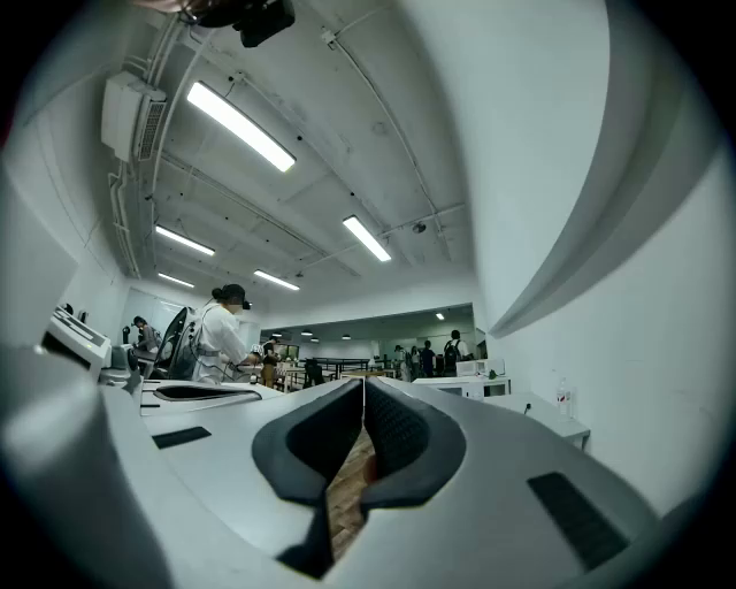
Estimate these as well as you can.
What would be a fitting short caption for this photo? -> People working in a white-walled workshop
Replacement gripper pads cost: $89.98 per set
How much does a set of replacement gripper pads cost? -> A set of replacement gripper pads costs $89.98.
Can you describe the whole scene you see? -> A fisheye view shows a large room with white walls and long bright lights on the ceiling. A person in a white top and dark cap stands on the left, with several other people further back. Pale gripper parts with dark, textured pads fill the foreground, and there are white tables on the right.
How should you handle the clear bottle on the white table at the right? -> Grip it gently around the middle and keep it upright so that it doesn't get crushed or spill.
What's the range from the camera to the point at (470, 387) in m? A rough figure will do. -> 0.8m
